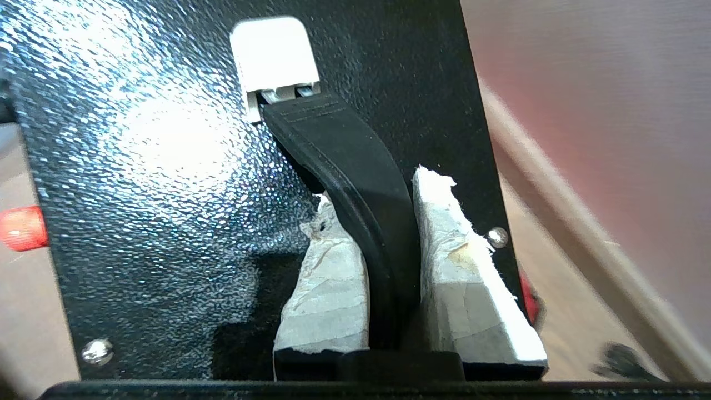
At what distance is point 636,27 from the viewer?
0.245m

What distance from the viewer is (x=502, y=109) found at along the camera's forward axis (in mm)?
408

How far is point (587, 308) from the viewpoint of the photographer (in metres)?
0.467

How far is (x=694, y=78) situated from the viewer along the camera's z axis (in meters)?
0.235

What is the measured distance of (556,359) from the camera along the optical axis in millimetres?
464

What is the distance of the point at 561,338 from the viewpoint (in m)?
0.467

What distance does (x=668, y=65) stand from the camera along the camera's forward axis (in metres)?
0.243
